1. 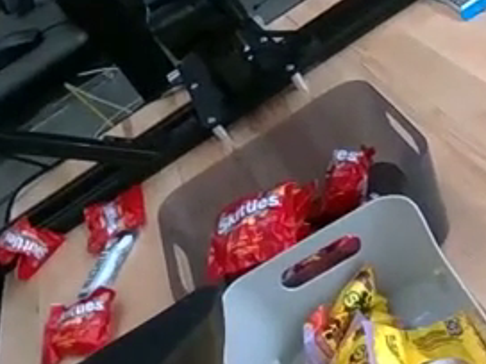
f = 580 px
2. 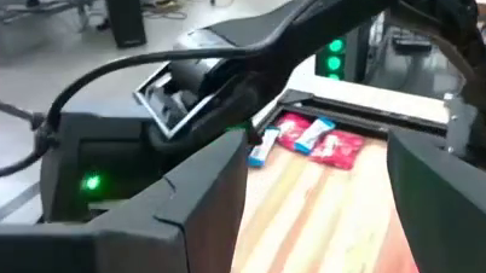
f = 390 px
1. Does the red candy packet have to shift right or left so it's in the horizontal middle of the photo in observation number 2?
left
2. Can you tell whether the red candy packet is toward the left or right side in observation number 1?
left
